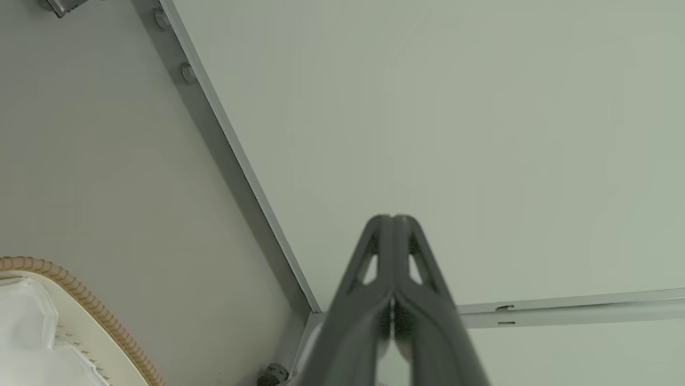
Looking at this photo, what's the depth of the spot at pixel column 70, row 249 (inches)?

I'd say 21.6 inches.

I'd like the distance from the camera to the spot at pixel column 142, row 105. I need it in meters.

Roughly 0.688 meters.

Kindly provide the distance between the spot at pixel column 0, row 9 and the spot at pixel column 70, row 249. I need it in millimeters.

Somewhere around 282 millimeters.

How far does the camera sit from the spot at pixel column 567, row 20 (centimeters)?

That's 54.2 centimeters.

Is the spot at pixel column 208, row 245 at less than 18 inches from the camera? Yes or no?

no

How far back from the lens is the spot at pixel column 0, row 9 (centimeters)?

Roughly 50.8 centimeters.

